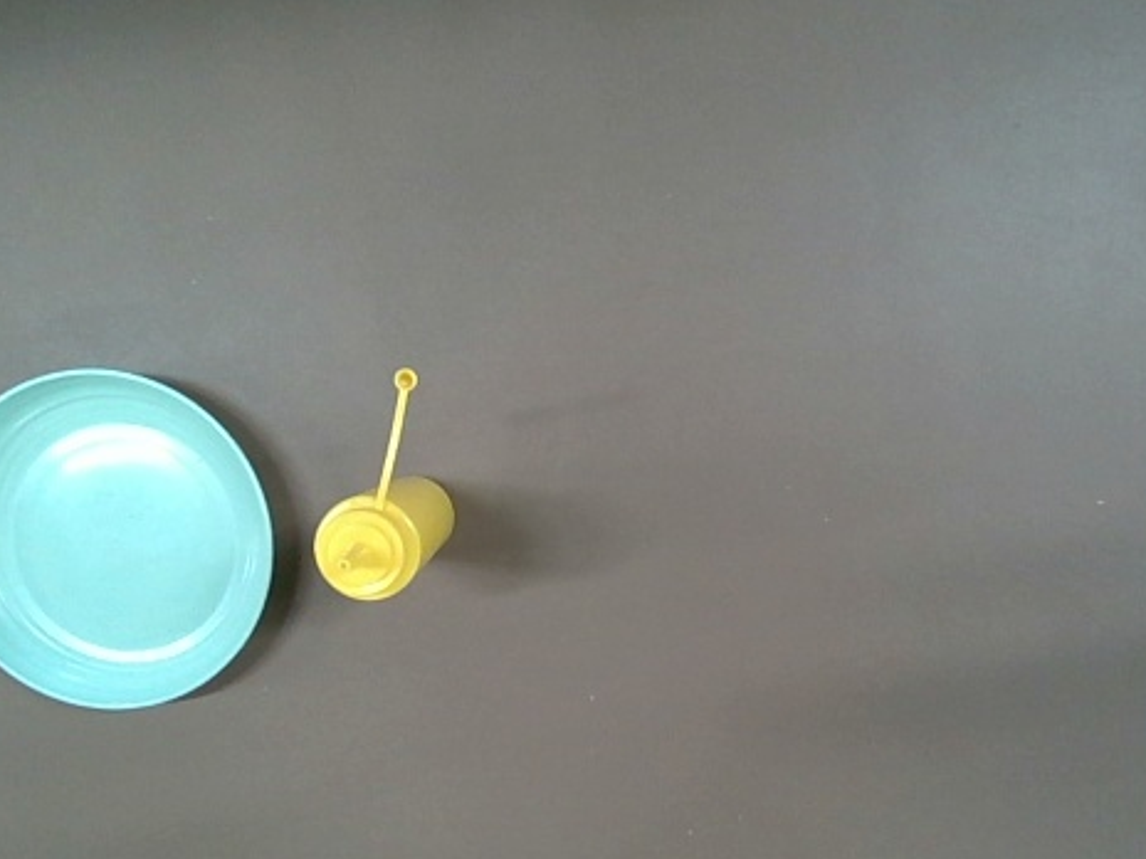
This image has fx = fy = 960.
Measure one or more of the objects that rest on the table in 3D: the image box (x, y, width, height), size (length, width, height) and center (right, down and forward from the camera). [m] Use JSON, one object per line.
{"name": "yellow squeeze bottle", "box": [314, 368, 140, 232], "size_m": [0.097, 0.047, 0.153], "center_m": [-0.092, 0.024, 0.492]}

